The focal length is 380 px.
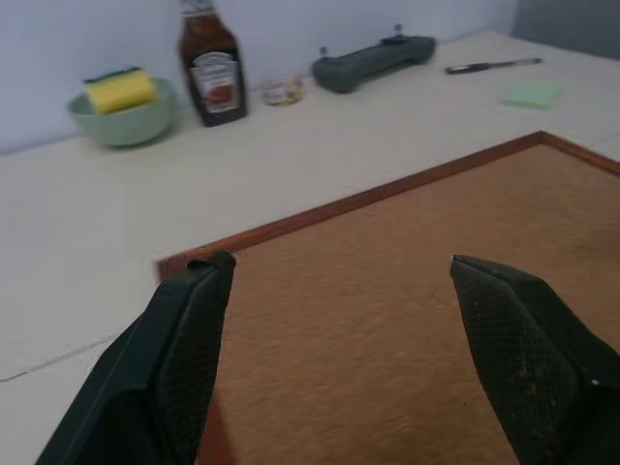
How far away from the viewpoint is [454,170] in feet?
1.209

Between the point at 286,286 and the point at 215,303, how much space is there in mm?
195

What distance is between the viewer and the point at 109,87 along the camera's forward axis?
1.642ft

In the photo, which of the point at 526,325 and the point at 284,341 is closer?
the point at 526,325

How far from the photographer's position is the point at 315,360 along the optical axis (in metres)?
0.229

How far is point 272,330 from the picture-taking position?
0.251 m

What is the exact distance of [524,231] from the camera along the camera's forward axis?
0.291 m

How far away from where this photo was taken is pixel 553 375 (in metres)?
0.062

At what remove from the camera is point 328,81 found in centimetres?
61.9

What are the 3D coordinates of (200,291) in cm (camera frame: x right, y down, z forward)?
(-2.3, 1.1, 7.8)

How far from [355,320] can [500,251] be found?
0.123 metres

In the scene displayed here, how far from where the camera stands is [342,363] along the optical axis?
0.739 ft

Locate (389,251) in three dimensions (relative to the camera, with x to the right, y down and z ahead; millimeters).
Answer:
(62, 12, 294)

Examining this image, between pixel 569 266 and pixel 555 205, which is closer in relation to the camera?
pixel 569 266

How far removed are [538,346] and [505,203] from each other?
29.0 centimetres

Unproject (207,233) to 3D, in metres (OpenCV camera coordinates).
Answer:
(-0.097, -0.002, 0.360)

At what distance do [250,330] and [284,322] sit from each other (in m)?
0.023

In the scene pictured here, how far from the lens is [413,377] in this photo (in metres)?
0.212

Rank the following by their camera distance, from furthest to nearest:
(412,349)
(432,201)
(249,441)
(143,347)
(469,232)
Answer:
(432,201), (469,232), (412,349), (249,441), (143,347)

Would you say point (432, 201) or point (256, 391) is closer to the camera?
point (256, 391)

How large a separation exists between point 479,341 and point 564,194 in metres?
0.299

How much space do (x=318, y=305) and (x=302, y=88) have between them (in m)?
0.456

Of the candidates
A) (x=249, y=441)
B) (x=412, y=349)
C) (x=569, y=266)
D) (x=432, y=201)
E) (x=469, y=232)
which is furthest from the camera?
(x=432, y=201)
